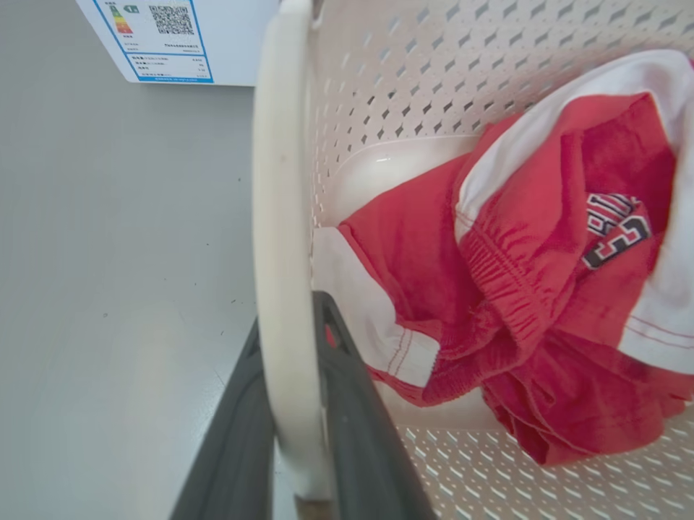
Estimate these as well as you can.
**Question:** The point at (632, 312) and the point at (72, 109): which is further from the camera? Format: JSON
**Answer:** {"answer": "point at (72, 109)"}

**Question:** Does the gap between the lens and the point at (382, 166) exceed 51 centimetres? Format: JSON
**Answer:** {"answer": false}

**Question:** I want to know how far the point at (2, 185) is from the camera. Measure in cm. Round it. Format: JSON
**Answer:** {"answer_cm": 19}

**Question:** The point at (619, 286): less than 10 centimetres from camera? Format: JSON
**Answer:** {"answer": false}

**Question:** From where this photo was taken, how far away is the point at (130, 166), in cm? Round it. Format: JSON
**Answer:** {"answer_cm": 21}

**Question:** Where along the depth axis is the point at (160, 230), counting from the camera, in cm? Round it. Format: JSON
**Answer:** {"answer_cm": 21}

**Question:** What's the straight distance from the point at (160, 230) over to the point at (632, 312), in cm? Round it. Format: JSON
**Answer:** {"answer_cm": 25}

